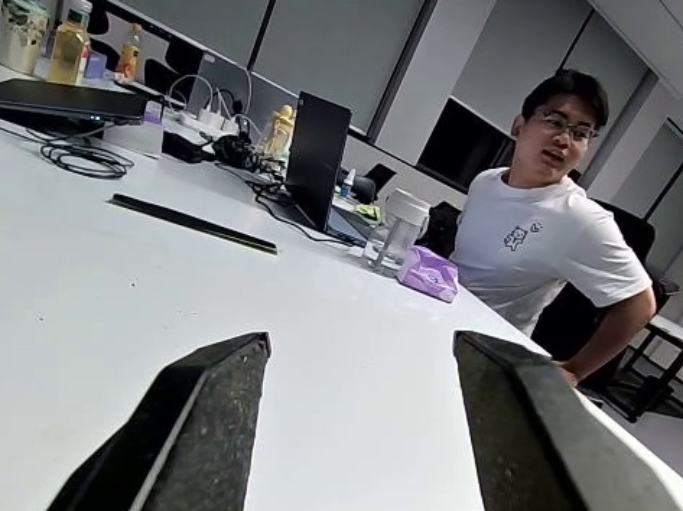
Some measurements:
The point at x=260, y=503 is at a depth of 222mm.
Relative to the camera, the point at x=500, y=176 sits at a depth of 1124mm.
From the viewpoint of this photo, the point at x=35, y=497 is 177mm away.
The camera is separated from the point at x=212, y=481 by 67mm.
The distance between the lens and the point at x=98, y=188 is 569mm.
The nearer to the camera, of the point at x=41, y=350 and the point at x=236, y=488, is the point at x=236, y=488.
